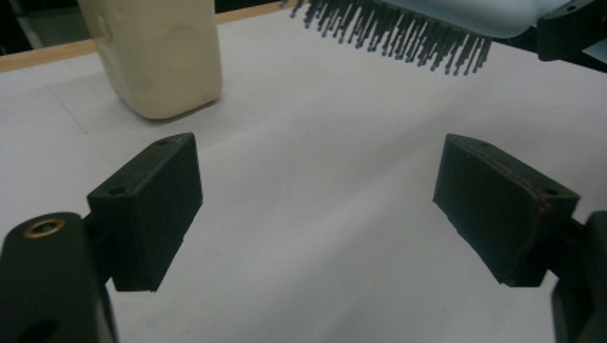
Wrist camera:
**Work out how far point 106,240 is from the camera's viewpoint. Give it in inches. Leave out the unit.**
2.7

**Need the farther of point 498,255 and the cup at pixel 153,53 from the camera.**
cup at pixel 153,53

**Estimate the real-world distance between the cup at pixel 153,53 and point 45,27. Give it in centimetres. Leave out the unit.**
153.9

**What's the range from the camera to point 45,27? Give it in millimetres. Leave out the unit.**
1292

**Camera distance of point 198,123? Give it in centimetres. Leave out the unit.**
26.6

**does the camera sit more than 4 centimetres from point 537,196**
Yes.

